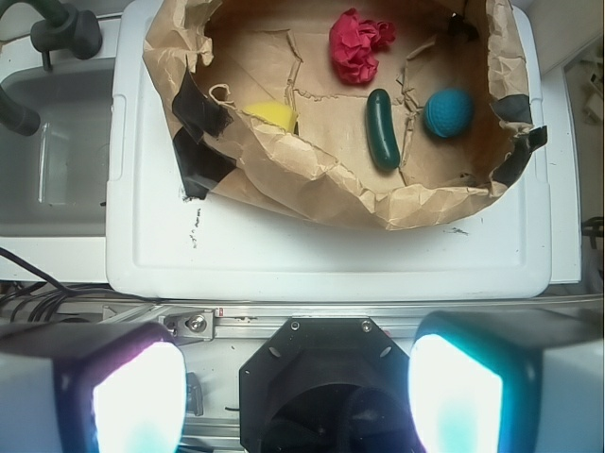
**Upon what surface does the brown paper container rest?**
It rests on a white plastic surface with rounded corners.

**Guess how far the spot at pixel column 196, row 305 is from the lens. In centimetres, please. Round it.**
Roughly 29 cm.

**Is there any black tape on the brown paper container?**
Yes, there is.

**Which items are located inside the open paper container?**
A crumpled red item, a dark green elongated object, a blue textured ball and a yellow object.

